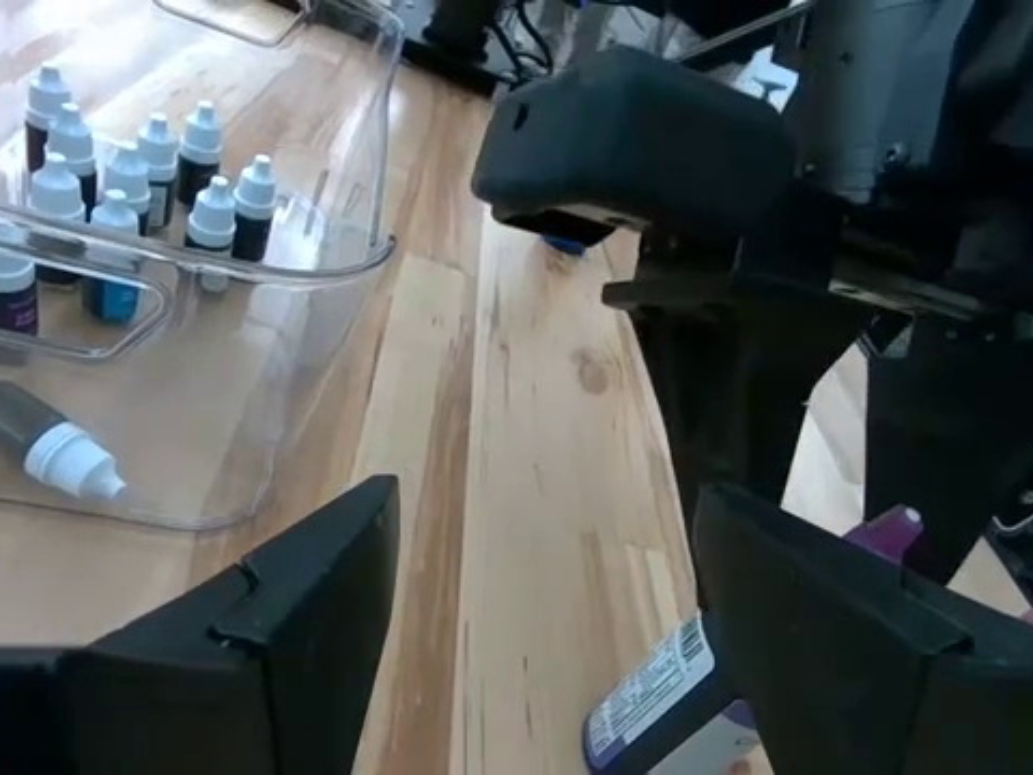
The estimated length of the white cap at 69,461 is 1 inch.
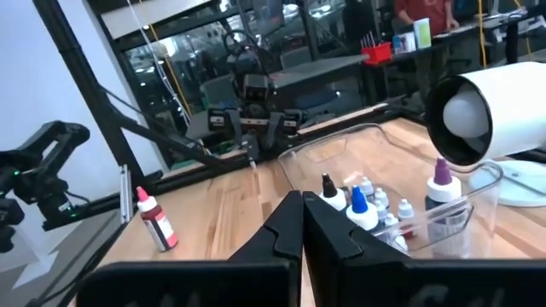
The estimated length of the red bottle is 5 inches.
